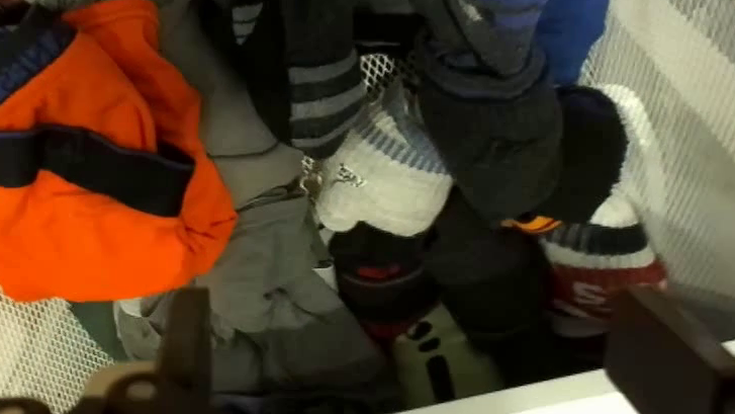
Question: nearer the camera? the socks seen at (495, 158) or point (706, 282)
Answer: the socks seen at (495, 158)

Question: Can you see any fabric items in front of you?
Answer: Yes, there are several fabric items in view.

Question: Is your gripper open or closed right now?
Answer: It is open, with its two jaws wide apart.

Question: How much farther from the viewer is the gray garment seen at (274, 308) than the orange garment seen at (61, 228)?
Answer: 12.3 cm

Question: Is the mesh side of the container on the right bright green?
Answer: No, the mesh on the right is white.

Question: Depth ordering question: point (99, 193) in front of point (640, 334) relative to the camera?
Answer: no

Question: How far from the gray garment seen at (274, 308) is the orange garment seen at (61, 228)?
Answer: 16.8 cm

